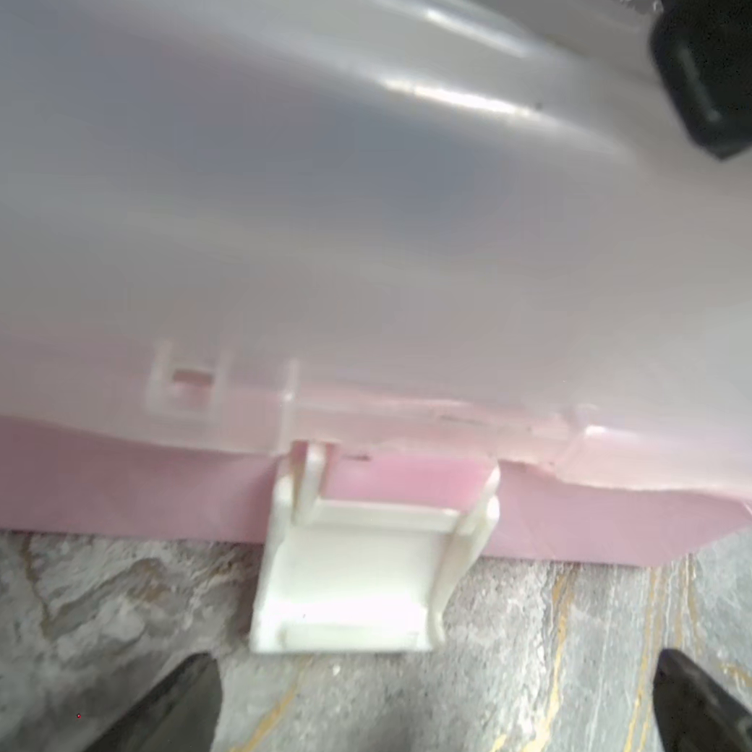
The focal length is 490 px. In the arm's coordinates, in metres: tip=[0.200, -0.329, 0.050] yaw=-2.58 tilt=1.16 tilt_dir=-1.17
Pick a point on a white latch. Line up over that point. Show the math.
White latch: at (366, 565)
Going straight down, the gripper lands at: (399, 653)
Error right in the image: about -0.013 m
Error up in the image: about 0.014 m
Image right, in the arm's axes = (cos(yaw), sin(yaw)) = (cos(-2.58), sin(-2.58)) = (-0.846, -0.533)
Image up, in the arm's axes = (-sin(yaw), cos(yaw)) = (0.533, -0.846)
Move = error right * image right + error up * image up = -0.013 * (-0.846, -0.533) + 0.014 * (0.533, -0.846) = (0.018, -0.005) m
New position = tip + move = (0.200, -0.329) + (0.018, -0.005) = (0.218, -0.334) m
Distance to move = sqrt(0.018^2 + (-0.005)^2) = 0.019 m
Lined up before moving (within 0.02 m)? 0.019 < 0.02, so yes
